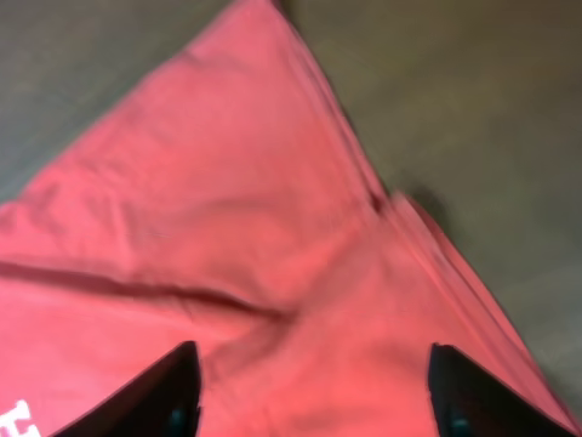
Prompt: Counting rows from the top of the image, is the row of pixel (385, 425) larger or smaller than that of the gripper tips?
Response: larger

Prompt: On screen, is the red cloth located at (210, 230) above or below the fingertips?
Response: above

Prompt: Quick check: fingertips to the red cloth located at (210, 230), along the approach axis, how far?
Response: 0.161 metres

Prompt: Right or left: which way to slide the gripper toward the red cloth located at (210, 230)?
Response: left

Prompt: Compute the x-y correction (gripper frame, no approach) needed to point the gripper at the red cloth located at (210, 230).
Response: left 0.076 metres / down 0.044 metres

